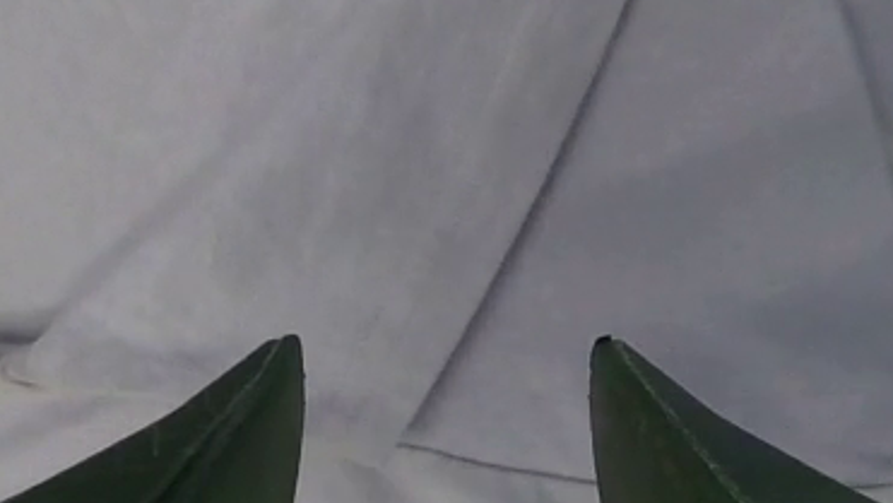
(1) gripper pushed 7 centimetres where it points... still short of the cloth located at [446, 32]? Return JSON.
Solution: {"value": true}
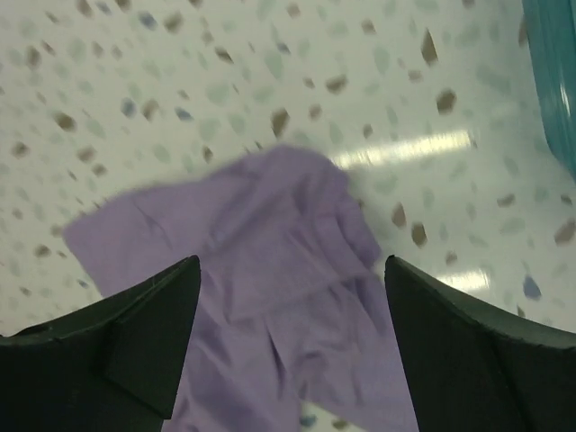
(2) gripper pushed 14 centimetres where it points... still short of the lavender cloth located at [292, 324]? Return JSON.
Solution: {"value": false}
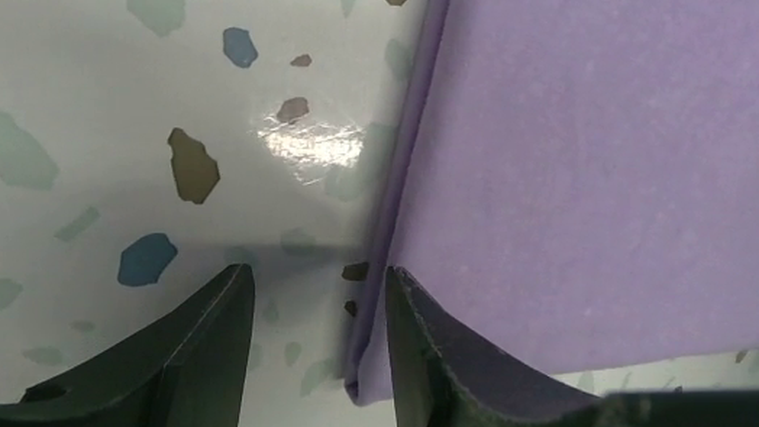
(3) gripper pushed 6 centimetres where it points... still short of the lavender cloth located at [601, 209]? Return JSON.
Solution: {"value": false}
